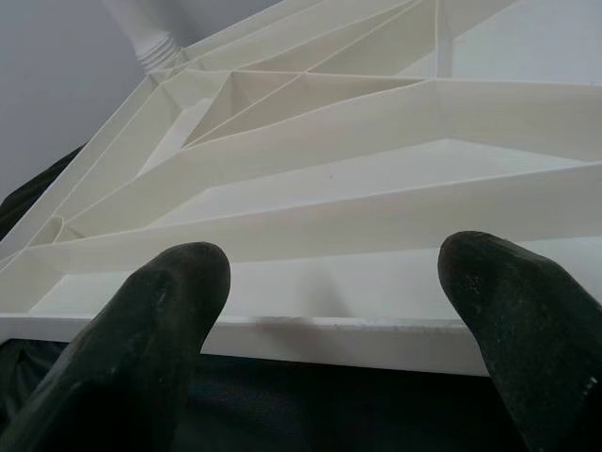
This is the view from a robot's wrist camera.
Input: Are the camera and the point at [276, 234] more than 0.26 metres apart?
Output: No.
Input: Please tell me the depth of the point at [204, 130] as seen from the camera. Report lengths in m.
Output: 0.260 metres from the camera.
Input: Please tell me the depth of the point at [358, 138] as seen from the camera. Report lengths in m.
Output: About 0.194 metres from the camera.
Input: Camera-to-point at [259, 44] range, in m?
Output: 0.344 metres.
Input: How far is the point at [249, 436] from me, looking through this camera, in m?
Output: About 0.141 metres from the camera.
